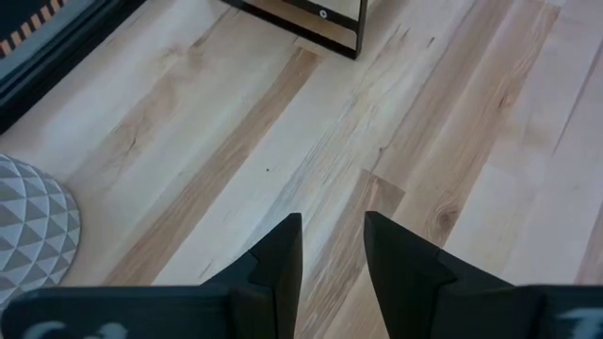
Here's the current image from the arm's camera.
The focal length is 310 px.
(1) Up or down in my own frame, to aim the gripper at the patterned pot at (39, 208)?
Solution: down
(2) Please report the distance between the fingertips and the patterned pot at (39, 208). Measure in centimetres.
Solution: 23 centimetres
